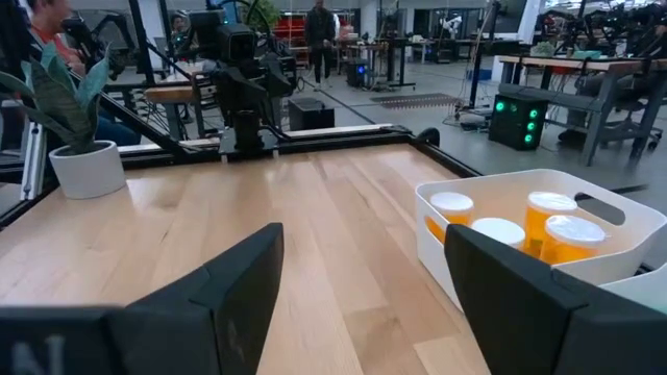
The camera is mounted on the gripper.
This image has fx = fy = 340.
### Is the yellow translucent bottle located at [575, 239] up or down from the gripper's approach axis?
down

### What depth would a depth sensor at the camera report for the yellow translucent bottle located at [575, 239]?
293 mm

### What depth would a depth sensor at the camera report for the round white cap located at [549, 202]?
344 mm

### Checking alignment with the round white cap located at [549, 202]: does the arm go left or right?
right

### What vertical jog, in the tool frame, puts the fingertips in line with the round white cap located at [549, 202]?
82 mm down

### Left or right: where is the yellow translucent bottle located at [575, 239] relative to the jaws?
right

